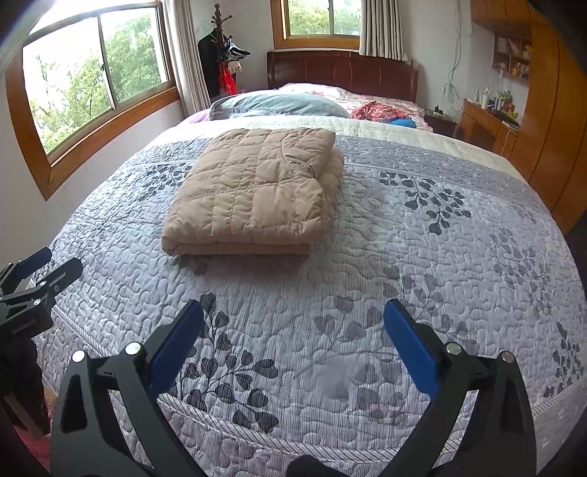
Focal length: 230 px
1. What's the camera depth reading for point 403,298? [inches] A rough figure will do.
10 in
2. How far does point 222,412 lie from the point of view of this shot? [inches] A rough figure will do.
7 in
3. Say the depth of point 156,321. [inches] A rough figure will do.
9 in
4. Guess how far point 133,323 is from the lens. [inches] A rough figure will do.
9 in
